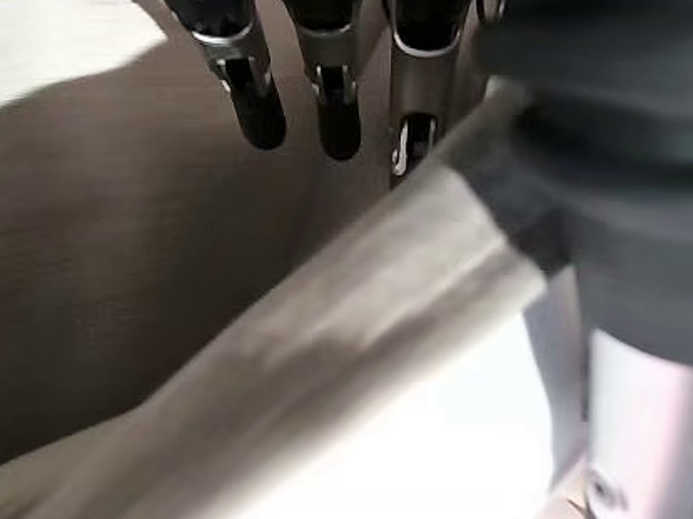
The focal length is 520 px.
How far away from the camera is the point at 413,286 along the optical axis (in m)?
0.08

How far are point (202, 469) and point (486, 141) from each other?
68mm

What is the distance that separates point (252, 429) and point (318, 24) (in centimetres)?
9.1

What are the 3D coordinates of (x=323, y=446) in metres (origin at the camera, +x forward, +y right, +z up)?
(0.076, -0.003, -0.028)

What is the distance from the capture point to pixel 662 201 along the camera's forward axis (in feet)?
0.18

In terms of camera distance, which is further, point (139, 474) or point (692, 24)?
point (139, 474)

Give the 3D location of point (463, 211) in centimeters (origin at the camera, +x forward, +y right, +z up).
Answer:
(8.2, 1.8, 0.8)

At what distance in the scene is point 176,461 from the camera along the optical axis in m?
0.08

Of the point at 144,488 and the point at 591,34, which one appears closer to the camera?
the point at 591,34

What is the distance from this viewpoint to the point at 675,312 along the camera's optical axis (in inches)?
2.44

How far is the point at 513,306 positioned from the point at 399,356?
0.064 feet

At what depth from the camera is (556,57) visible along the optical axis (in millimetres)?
55

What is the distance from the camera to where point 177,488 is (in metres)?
0.08

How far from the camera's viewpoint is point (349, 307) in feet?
0.27

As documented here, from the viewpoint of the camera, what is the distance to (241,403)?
8.2 centimetres

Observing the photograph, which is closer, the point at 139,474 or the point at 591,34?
the point at 591,34

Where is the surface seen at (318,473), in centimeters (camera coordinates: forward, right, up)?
(7.9, -0.4, -3.3)

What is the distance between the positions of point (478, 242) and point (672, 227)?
0.03 meters

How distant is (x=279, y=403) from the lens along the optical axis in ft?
0.26

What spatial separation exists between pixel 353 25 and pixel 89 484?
110 mm
